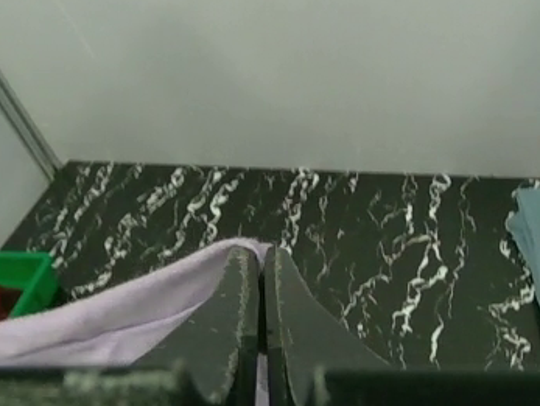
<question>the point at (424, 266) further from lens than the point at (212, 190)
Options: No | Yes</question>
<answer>No</answer>
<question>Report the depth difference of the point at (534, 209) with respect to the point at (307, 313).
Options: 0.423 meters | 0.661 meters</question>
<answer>0.661 meters</answer>
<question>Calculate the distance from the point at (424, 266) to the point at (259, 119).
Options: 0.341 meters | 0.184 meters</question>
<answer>0.341 meters</answer>
